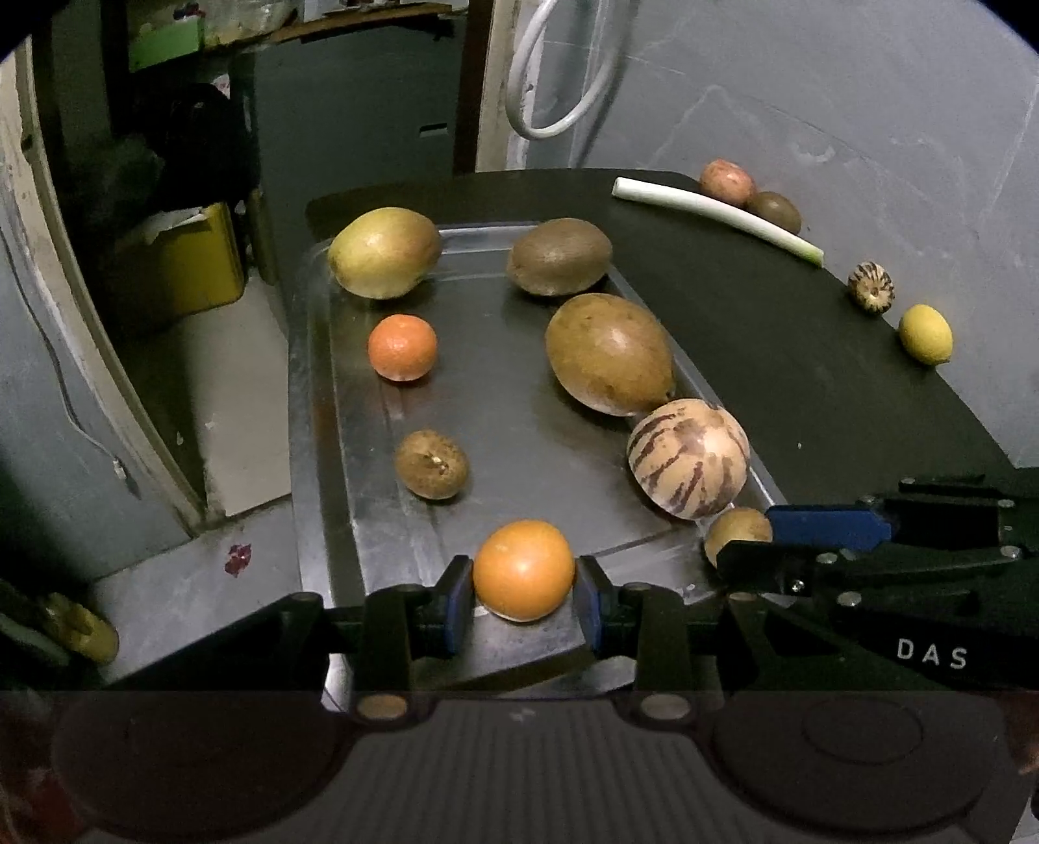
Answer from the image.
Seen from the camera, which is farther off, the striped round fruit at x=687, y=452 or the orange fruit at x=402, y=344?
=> The orange fruit.
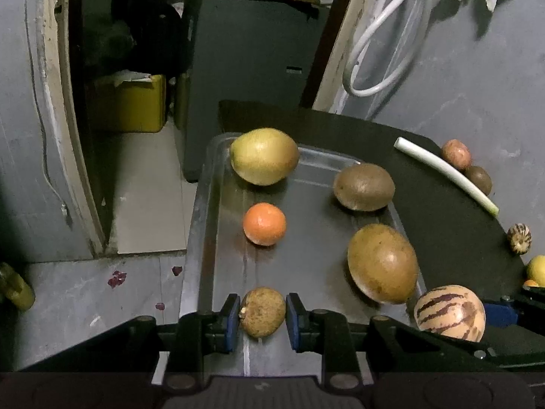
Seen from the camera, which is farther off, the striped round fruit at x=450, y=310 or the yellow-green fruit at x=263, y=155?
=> The yellow-green fruit.
